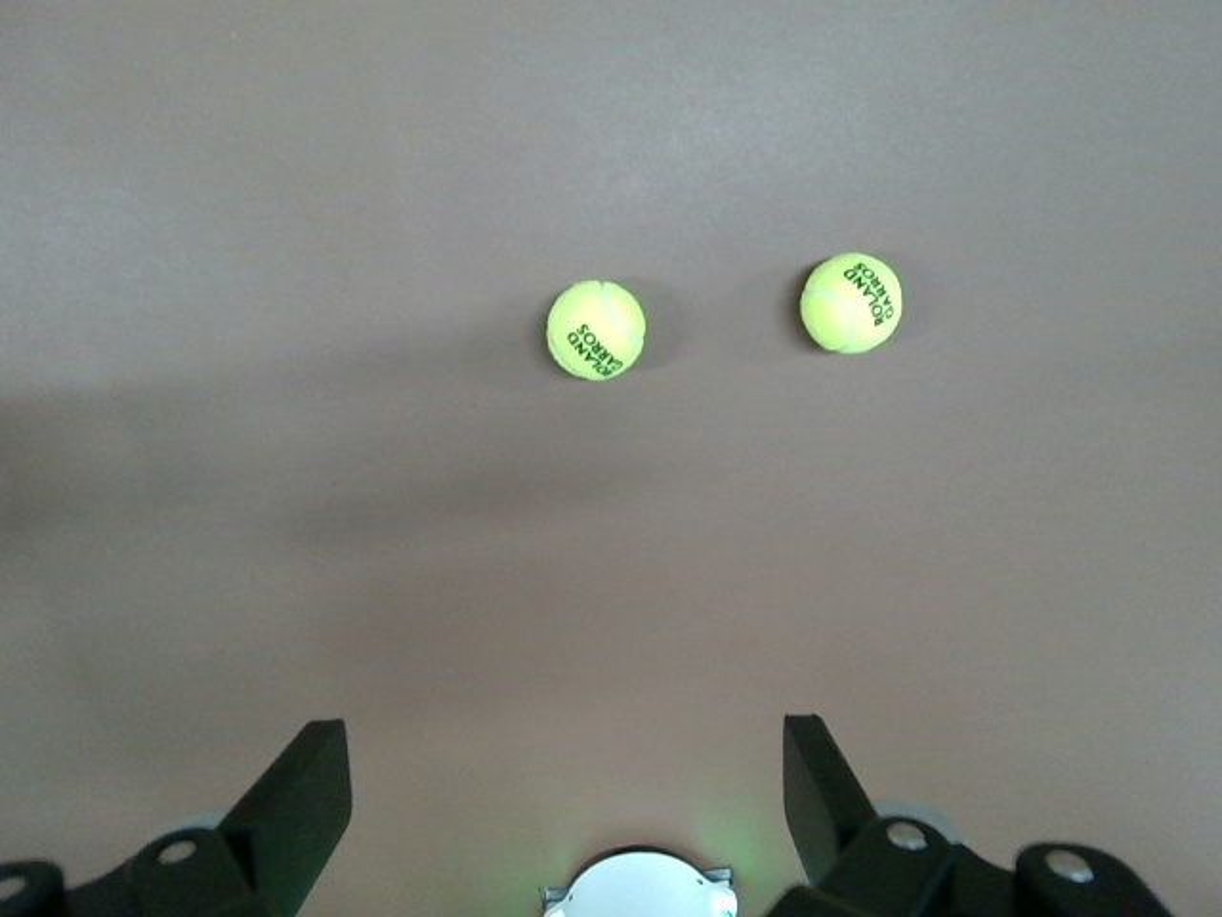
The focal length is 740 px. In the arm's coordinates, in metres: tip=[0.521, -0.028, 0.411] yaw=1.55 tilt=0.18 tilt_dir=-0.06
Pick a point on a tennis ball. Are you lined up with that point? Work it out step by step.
Tennis ball: at (596, 323)
Going straight down, the gripper lands at: (598, 379)
Gap right in the picture ≈ 0.000 m
Gap up in the picture ≈ 0.049 m
Picture right, in the arm's axes = (cos(yaw), sin(yaw)) = (cos(1.55), sin(1.55)) = (0.021, 1.000)
Picture up, in the arm's axes = (-sin(yaw), cos(yaw)) = (-1.000, 0.021)
Move = gap right × picture right + gap up × picture up = 0.000 × (0.021, 1.000) + 0.049 × (-1.000, 0.021) = (-0.049, 0.001) m
New position = tip + move = (0.521, -0.028) + (-0.049, 0.001) = (0.472, -0.027) m
Length of the move = √((-0.049)² + 0.001²) = 0.049 m
Lined up (within 0.02 m)? 0.049 ≥ 0.02, so no
